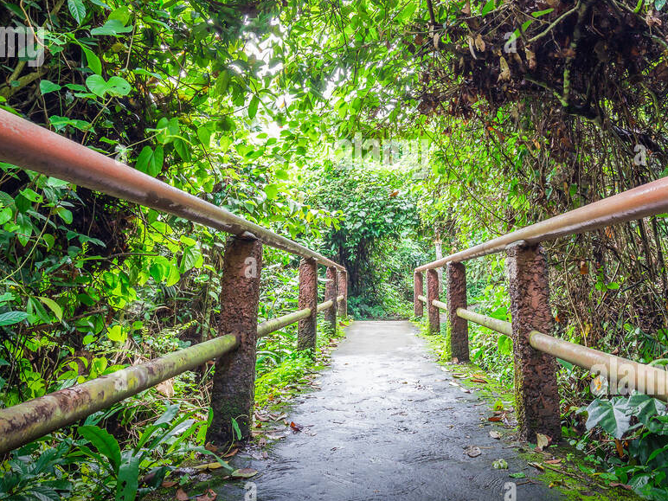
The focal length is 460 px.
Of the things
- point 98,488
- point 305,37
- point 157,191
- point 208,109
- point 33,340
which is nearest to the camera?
point 157,191

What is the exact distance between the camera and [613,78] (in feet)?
6.81

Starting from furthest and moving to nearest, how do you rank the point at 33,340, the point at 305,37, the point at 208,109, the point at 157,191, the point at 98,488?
the point at 305,37
the point at 208,109
the point at 33,340
the point at 98,488
the point at 157,191

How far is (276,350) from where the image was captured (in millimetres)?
4165

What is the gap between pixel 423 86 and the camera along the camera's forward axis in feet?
10.3

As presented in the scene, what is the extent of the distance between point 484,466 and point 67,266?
1904 millimetres

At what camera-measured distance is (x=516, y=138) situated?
9.44 feet

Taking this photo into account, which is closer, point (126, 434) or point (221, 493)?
point (221, 493)

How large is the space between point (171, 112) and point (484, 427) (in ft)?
6.84

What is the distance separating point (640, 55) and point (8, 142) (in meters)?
2.41

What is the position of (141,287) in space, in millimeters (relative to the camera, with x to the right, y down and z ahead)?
(-1236, 218, 3238)

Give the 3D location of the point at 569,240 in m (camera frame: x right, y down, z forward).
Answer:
(1.33, -0.06, 2.49)

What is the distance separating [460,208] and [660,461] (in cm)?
339

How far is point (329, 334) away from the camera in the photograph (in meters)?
5.63

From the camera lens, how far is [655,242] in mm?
2075

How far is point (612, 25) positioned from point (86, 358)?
114 inches

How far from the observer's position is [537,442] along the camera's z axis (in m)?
1.80

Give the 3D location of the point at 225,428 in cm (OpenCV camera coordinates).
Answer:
(-40, 67, 192)

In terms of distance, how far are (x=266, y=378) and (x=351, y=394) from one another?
0.59 meters

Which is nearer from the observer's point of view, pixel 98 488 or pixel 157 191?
pixel 157 191

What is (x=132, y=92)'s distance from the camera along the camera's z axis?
230cm

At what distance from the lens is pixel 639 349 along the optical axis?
1975mm

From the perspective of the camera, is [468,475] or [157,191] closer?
[157,191]
